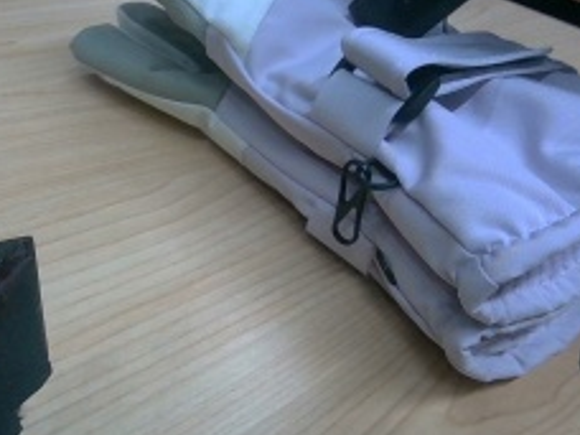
<question>Who is nearer to the camera, the glove cuffs at (512, 192) or the black clip at (352, 192)?</question>
<answer>the glove cuffs</answer>
<question>Depth estimate for the spot at (316, 372), please. Give it in inches.</question>
<answer>6.0 in</answer>
<question>Which one is closer to the lens, the spot at (461, 47) or the spot at (171, 3), in this image?</question>
<answer>the spot at (461, 47)</answer>
<question>The spot at (255, 303) vs the spot at (24, 354), which is nearer the lens?</question>
<answer>the spot at (24, 354)</answer>
<question>Is the spot at (337, 311) nearer to the camera than the spot at (204, 143), or the other way round?</question>
<answer>the spot at (337, 311)</answer>
